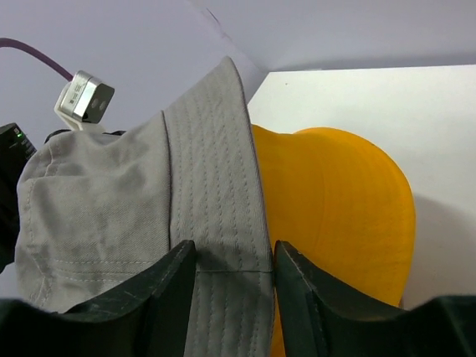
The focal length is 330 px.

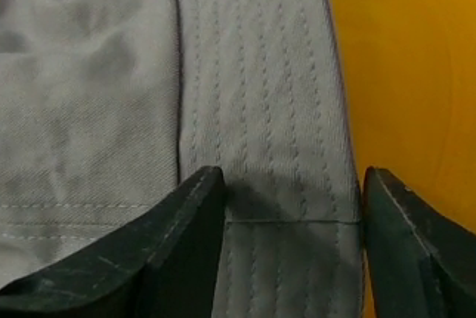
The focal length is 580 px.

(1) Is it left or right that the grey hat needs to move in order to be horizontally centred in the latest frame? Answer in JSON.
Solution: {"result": "right"}
